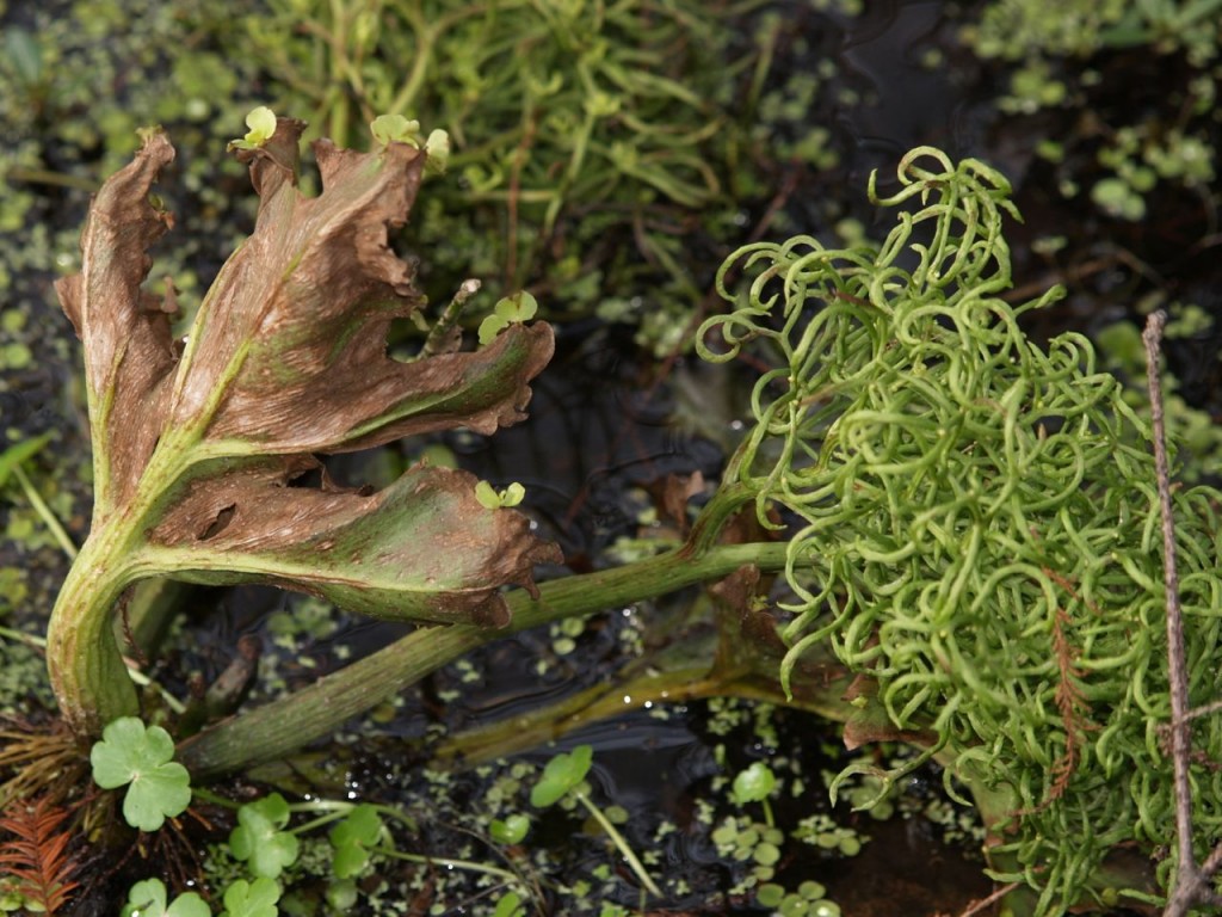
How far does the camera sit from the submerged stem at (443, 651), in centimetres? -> The submerged stem at (443, 651) sits about 57.4 cm away.
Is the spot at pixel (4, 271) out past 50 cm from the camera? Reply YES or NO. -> YES.
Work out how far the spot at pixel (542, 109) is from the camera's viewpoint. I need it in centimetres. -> It's roughly 73.5 cm from the lens.
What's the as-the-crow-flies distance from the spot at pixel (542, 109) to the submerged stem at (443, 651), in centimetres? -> Looks like 22.4 cm.
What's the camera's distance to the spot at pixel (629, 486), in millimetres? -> Close to 703 mm.
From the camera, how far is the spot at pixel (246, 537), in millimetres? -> That's 536 mm.
